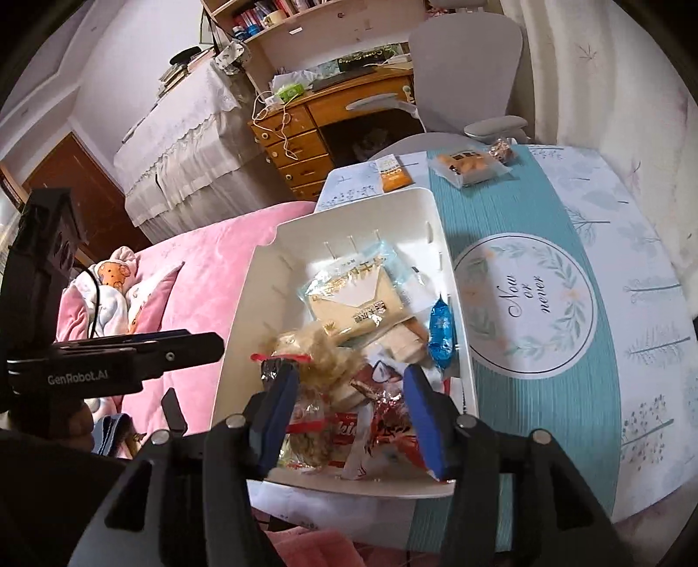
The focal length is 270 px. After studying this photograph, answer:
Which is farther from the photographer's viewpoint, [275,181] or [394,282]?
[275,181]

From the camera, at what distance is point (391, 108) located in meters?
0.837

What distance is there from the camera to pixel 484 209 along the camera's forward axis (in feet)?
1.178

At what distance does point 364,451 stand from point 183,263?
3.227 feet

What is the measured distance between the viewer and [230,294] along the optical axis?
66.4 cm

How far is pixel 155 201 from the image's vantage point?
1488 millimetres

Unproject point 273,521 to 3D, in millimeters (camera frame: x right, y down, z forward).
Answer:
(-99, 282, 244)

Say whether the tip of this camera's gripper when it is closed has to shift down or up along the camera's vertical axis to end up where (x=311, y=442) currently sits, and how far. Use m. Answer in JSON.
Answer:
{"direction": "down", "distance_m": 0.099}

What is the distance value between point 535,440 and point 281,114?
139.9 centimetres

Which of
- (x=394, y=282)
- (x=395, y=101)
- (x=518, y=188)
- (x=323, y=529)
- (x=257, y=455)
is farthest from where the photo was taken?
(x=395, y=101)

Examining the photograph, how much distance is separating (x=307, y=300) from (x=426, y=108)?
0.914 m

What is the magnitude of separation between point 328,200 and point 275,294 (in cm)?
24.2

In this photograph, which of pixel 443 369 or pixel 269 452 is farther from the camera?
pixel 443 369

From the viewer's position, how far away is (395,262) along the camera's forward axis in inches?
13.13

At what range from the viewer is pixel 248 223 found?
0.816 meters

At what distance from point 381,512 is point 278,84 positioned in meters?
1.693

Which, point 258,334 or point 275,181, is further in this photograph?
point 275,181

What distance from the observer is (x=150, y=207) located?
1.547 m

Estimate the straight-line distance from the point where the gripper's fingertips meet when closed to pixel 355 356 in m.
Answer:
0.164

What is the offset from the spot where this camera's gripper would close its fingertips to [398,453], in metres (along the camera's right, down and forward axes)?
(0.037, 0.084, 0.055)

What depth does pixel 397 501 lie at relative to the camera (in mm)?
207

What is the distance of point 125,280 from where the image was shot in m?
0.915

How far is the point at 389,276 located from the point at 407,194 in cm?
10.5

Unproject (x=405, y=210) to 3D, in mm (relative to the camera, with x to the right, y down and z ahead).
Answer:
(70, -116, 326)

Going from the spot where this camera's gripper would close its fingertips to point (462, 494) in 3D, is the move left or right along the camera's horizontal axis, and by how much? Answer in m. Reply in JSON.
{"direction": "right", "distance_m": 0.025}

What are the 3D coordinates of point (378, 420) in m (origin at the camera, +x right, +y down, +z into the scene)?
(0.023, 0.100, 0.209)

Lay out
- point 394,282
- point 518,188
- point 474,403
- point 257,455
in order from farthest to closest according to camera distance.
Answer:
1. point 518,188
2. point 394,282
3. point 474,403
4. point 257,455
